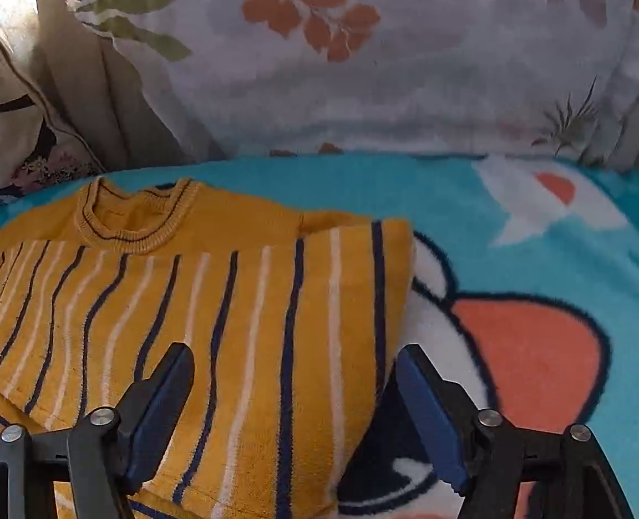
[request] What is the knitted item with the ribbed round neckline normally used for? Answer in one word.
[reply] Wearing
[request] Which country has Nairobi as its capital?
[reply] Nairobi is the capital of Kenya.
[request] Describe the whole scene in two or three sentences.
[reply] A mustard-yellow garment with navy and pale stripes lies folded on a teal blanket printed with a cartoon animal. Behind it is a pale fabric with a leaf print, and more patterned fabric is at the upper left. Two dark gripper fingers reach in from the bottom of the view.
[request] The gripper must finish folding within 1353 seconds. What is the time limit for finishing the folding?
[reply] The time limit is 1353 seconds.
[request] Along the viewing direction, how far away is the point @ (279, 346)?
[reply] 5.9 inches
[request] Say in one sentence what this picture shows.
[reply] A gripper is positioned over a folded striped garment lying on a soft, cartoon-printed blanket.
